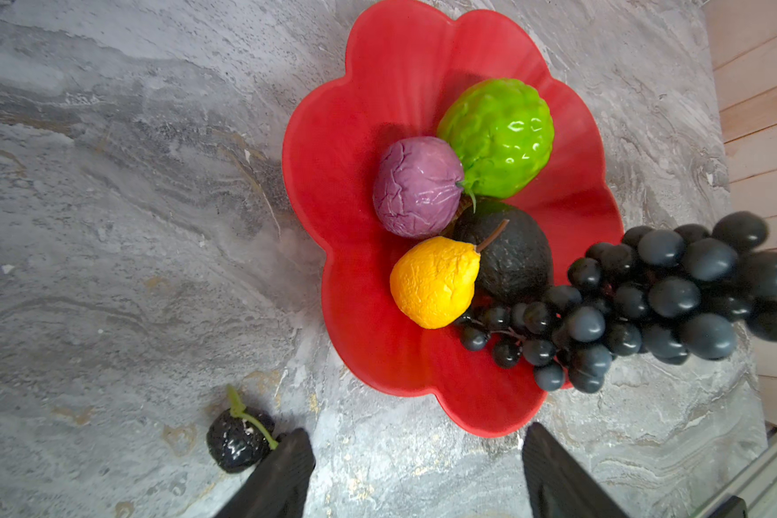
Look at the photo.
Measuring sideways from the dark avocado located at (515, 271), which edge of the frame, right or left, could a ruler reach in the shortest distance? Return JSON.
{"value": "right"}
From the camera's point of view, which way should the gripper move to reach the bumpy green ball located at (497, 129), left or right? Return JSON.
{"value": "right"}
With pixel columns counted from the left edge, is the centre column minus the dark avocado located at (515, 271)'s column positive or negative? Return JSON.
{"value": "negative"}
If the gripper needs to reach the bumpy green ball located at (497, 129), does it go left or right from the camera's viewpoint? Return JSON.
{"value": "right"}
